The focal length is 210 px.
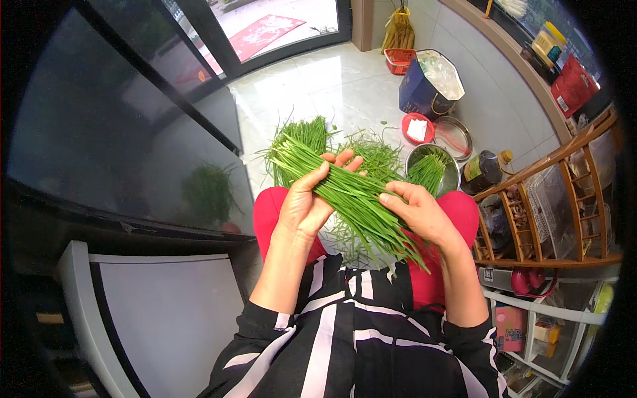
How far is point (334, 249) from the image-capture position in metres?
0.853

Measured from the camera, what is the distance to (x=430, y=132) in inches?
34.91

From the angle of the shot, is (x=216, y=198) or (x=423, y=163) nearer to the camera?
(x=423, y=163)

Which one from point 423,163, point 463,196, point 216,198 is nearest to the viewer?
point 463,196

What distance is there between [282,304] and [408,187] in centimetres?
26.1

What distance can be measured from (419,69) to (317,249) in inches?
34.20

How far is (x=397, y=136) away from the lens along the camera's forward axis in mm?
945

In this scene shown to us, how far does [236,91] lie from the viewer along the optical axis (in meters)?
1.150

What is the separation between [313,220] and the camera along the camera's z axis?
0.971 feet

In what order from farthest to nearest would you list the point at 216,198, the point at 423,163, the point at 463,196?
the point at 216,198
the point at 423,163
the point at 463,196

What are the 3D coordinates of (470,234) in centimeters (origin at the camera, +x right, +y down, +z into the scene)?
(33.7, 7.9, 35.3)

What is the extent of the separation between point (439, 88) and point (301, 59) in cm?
95.8

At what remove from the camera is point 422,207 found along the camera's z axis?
0.252 m

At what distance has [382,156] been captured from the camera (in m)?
0.918

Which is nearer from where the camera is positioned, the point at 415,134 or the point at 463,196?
the point at 463,196

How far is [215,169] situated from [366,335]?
3.362 feet

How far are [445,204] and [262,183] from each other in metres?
0.791

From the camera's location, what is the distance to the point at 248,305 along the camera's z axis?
0.293 m

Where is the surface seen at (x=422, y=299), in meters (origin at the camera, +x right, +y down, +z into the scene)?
(0.238, 0.228, 0.377)

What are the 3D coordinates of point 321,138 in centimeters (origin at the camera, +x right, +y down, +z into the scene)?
(2.0, -28.7, 94.2)

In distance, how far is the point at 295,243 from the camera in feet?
0.959

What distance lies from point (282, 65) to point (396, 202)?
1.347 metres
